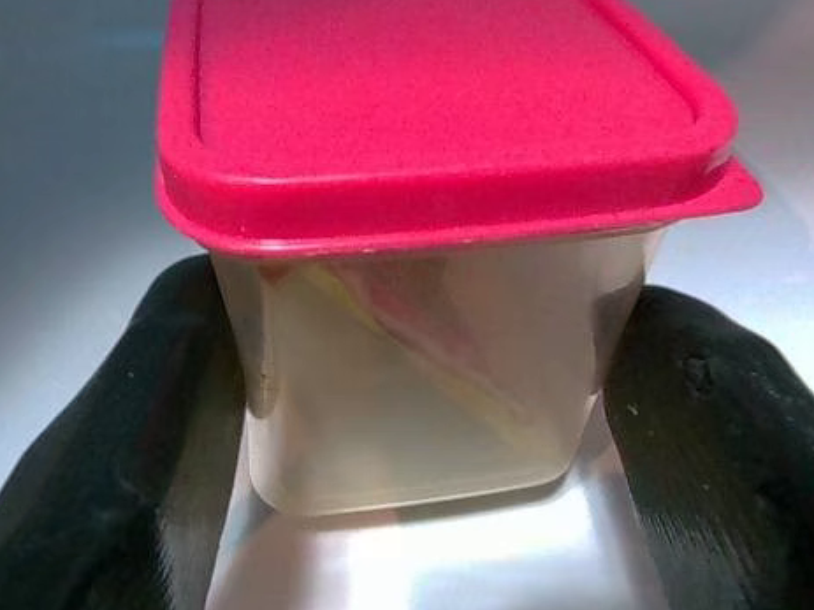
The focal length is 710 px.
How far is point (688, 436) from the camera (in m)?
0.075
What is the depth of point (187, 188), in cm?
6.7
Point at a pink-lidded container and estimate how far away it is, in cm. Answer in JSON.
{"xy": [433, 146], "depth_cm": 7.2}
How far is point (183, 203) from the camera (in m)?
0.069
